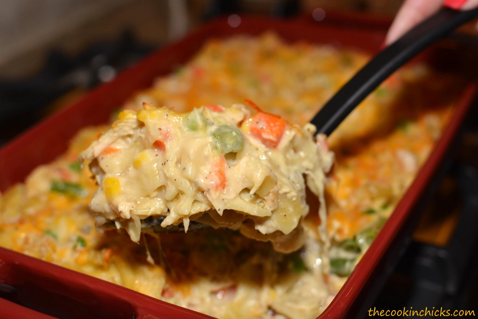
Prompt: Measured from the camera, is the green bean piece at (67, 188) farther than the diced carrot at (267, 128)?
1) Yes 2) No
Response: 1) Yes

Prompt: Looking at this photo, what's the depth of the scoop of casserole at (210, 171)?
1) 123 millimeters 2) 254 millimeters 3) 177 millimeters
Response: 2) 254 millimeters

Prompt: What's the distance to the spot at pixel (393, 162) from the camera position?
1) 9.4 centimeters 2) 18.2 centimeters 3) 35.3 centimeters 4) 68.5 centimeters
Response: 3) 35.3 centimeters

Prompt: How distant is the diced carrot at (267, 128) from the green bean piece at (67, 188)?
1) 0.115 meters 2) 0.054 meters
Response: 1) 0.115 meters

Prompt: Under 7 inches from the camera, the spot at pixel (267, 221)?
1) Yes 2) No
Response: 2) No

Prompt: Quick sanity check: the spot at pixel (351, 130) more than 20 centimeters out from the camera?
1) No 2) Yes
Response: 2) Yes

